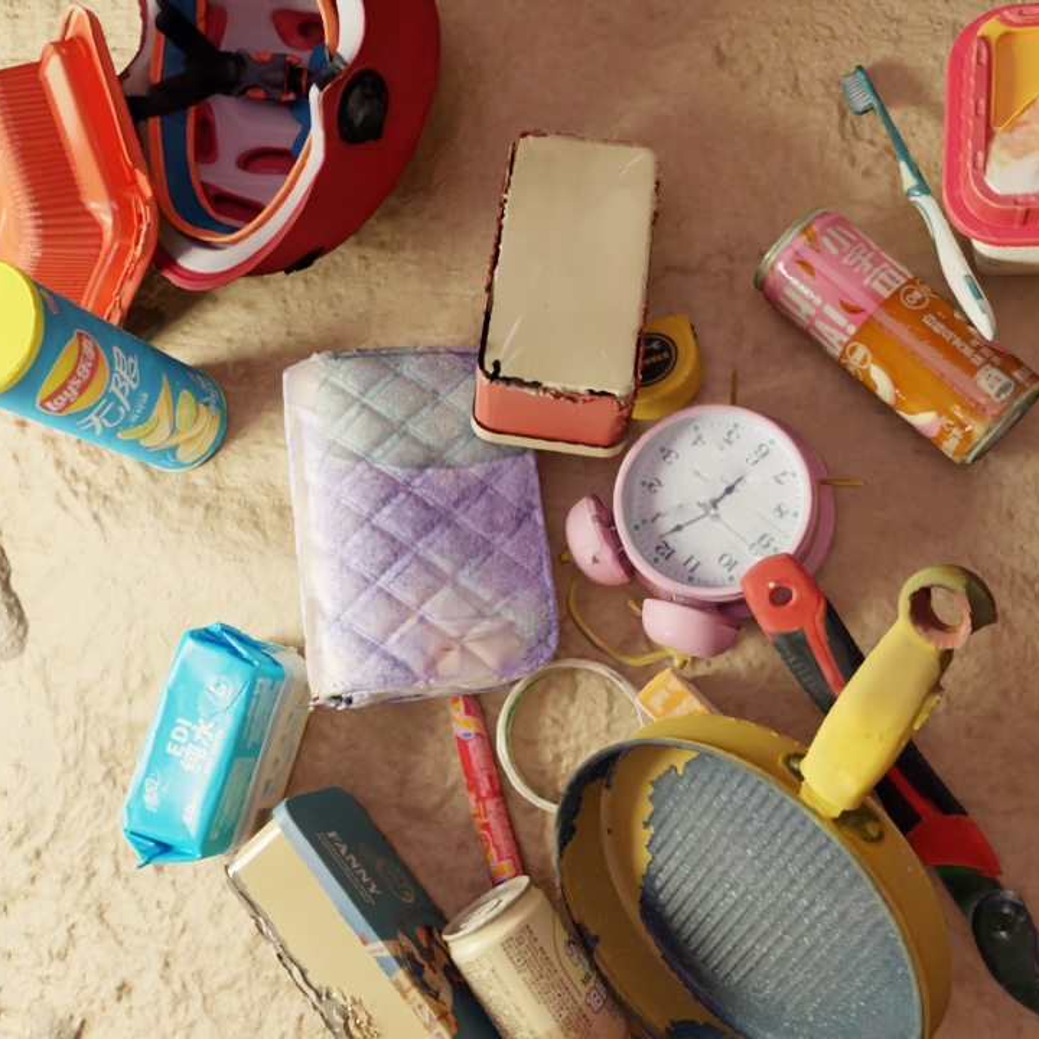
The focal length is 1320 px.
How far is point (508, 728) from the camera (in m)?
0.721
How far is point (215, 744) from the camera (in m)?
0.722
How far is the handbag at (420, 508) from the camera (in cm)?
72.6
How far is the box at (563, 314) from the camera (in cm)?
70.1
